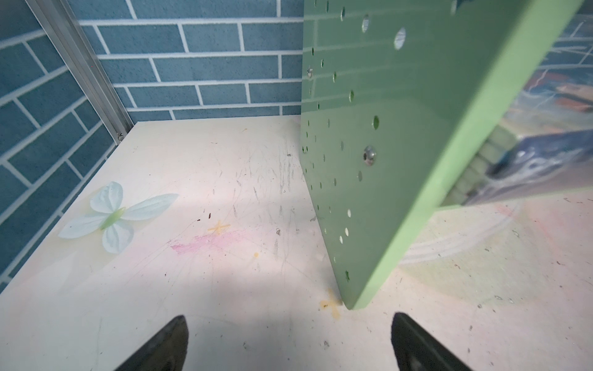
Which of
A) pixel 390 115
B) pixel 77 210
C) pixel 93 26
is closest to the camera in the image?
pixel 390 115

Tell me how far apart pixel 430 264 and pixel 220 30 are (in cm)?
41.5

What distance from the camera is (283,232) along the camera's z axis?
22.4 centimetres

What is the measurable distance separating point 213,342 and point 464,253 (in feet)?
0.796

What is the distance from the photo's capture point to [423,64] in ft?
0.221

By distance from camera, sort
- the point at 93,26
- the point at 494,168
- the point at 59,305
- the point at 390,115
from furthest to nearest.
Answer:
1. the point at 93,26
2. the point at 59,305
3. the point at 390,115
4. the point at 494,168

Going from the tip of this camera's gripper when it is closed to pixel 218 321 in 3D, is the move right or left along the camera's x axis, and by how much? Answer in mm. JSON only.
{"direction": "left", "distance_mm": 55}

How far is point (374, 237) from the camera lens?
0.367 feet

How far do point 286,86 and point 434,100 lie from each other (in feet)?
1.237

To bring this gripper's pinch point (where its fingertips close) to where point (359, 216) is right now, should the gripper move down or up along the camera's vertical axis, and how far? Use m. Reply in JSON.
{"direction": "up", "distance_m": 0.043}

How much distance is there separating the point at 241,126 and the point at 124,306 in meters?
0.291

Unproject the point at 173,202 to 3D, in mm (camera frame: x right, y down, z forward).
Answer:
(-142, 0, 257)

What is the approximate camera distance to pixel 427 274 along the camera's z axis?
0.633 ft

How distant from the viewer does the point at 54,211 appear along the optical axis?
0.972 feet

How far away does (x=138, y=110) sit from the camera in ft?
1.313

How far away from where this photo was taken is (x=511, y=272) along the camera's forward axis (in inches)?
7.65

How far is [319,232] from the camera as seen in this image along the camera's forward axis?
22.4cm

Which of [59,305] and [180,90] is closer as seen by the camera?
[59,305]

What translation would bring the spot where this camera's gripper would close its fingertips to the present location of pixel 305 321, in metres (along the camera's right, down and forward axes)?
(0.015, 0.038, 0.073)

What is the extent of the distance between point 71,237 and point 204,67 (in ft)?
0.989

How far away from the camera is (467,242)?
0.706 feet

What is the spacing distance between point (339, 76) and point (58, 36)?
1.431ft

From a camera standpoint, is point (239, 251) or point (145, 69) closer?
point (239, 251)

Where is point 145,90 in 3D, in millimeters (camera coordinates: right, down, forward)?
(-259, -191, 378)

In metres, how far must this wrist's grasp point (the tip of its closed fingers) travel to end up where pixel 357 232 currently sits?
0.067

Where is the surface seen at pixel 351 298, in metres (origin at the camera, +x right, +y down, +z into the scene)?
(0.047, 0.067, 0.156)

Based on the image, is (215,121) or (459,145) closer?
(459,145)
